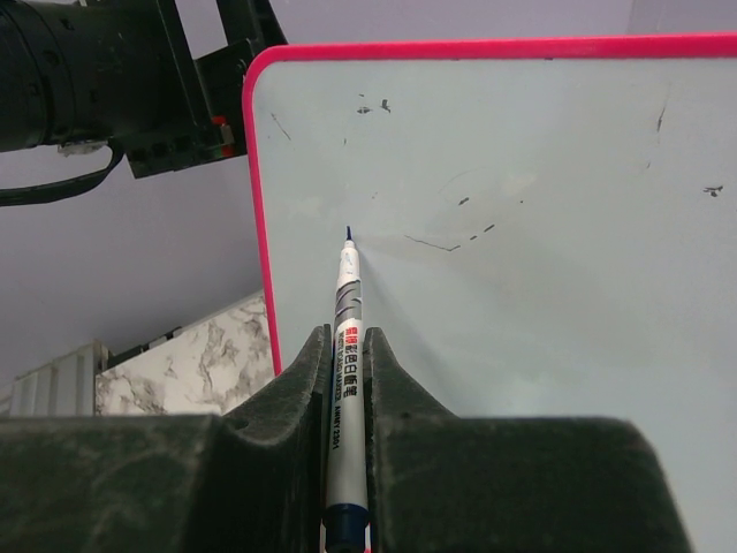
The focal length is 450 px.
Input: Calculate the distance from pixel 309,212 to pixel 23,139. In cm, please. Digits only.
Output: 11.8
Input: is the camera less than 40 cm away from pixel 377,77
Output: Yes.
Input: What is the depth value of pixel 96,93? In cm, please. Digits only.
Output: 19.0
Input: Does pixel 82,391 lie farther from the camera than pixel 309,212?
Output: Yes.
